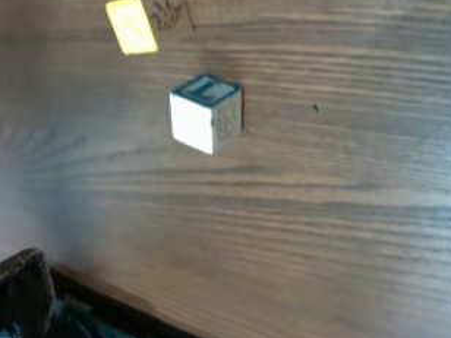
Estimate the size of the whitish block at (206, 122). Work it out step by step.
Real size ≈ 4.6 cm
Edges: (206, 75), (206, 151)
Size in pixels = 151 - 75 = 76 px
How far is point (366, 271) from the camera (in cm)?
28.2
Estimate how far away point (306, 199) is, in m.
0.285
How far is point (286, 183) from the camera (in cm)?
28.9
